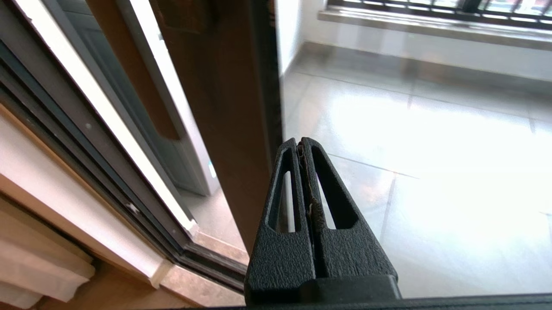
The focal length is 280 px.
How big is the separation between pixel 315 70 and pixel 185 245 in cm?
117.6

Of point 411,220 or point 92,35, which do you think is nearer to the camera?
point 92,35

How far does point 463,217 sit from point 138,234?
3.823 feet

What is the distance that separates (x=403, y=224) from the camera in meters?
1.08

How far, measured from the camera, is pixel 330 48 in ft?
5.62

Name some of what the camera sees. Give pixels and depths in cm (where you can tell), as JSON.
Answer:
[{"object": "floor track", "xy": [130, 190], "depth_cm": 74.3}, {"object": "brown stile", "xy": [224, 108]}]

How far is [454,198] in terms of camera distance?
109.9 centimetres

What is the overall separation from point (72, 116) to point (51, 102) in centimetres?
5.1

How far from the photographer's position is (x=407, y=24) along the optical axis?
4.634ft

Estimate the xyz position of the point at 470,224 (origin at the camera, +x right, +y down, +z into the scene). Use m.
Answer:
(0.725, 0.257, 1.033)

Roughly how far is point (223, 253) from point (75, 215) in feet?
1.89

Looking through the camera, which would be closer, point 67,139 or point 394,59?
point 67,139

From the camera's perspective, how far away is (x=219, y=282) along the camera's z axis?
102.1 cm

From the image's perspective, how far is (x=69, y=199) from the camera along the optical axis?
2.054ft

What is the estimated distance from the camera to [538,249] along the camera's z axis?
960 millimetres

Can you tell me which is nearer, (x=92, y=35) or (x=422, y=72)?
(x=92, y=35)

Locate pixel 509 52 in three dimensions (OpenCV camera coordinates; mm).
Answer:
(1114, -498, 1317)

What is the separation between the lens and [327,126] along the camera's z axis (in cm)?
141.8
